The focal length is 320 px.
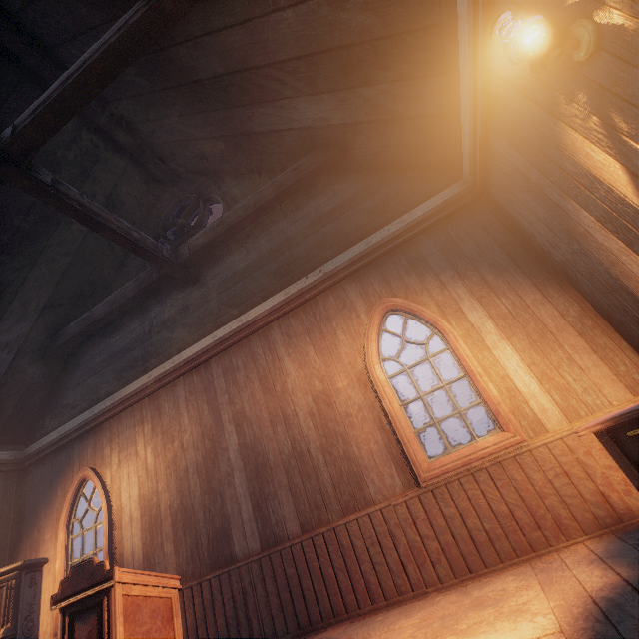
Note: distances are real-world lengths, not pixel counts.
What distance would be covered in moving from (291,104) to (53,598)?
235 inches

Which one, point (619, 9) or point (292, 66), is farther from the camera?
point (292, 66)

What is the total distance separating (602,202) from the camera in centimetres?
255

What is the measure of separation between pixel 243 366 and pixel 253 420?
0.87 meters

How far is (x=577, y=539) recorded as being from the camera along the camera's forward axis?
2.88 m

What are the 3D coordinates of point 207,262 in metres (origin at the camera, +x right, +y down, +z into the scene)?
(-2.25, -1.15, 6.41)

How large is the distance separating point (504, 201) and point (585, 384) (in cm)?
230

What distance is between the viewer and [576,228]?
301cm

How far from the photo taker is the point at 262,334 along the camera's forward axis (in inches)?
203

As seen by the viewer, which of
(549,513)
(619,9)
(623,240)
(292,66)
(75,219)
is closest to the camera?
(619,9)

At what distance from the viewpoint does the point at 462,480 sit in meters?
3.38

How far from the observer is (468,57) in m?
2.98

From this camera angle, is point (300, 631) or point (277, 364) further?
point (277, 364)

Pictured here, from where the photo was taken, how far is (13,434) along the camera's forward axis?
21.7 feet

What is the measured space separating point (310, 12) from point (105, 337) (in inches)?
269

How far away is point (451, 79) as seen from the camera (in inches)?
141

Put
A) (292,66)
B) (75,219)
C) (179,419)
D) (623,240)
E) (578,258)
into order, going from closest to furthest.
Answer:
(623,240), (578,258), (292,66), (75,219), (179,419)

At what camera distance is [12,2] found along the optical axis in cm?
472

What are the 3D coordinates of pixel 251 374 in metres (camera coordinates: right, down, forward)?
(-1.07, 0.87, 4.99)

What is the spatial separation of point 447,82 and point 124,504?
24.5ft

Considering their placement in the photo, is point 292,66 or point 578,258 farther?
point 292,66

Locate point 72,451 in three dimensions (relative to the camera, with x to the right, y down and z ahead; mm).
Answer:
(-4707, 2520, 6086)

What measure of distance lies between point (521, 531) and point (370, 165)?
5.20 metres
